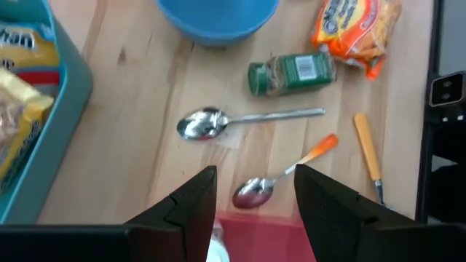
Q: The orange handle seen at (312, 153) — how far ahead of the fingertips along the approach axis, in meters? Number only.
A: 0.193
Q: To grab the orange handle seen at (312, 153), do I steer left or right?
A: right
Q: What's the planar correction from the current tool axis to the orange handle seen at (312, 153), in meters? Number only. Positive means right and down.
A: [0.094, 0.078]
